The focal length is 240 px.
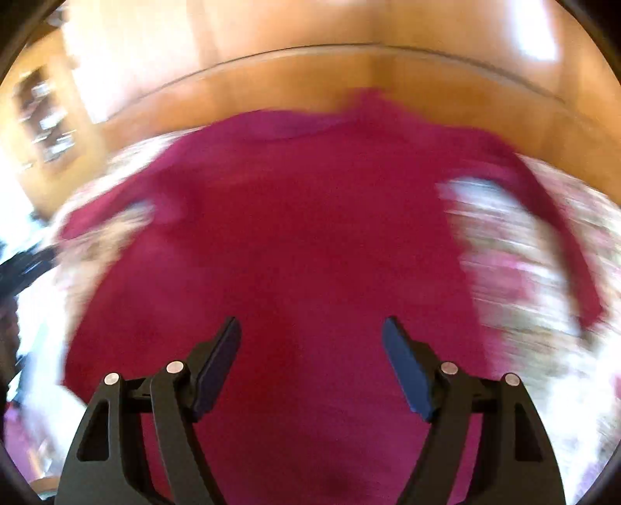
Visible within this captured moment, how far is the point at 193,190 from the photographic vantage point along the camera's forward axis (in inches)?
10.18

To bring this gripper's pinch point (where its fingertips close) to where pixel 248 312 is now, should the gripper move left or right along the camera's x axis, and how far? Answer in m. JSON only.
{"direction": "left", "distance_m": 0.043}

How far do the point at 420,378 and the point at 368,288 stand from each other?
3.65 inches

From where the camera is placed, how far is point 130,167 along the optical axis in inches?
15.59

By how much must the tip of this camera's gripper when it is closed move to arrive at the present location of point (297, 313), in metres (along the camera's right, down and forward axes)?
(-0.009, -0.002, 0.024)

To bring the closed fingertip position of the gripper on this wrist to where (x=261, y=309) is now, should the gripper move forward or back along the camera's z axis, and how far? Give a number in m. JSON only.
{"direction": "forward", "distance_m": 0.030}

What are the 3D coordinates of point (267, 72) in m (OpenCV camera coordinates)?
(-0.092, -0.408, 0.395)

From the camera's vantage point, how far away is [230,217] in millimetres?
221

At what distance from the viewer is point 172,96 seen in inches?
18.91

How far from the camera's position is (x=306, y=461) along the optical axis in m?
0.098

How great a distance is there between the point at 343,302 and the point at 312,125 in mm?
279

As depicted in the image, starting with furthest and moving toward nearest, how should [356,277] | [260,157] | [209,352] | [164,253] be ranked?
[260,157] → [164,253] → [356,277] → [209,352]

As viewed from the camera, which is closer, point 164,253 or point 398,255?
point 398,255

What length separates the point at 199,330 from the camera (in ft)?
0.504

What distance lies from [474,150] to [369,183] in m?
0.188

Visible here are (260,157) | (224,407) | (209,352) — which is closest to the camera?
(209,352)

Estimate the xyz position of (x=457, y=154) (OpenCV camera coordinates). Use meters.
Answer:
(0.189, -0.135, 0.241)

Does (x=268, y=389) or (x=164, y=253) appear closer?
(x=268, y=389)

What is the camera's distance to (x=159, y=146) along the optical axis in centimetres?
42.8

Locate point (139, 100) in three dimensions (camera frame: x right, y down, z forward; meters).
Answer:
(-0.560, -0.526, 0.495)

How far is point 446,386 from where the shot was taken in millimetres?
60

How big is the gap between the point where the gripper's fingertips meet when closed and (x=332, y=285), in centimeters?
4.1

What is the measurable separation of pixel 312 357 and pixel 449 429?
0.330ft

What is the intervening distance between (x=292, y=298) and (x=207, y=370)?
0.309 ft

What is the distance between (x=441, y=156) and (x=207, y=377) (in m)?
0.309

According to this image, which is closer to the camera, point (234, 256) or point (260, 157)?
point (234, 256)

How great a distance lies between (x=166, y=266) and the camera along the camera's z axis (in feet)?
0.643
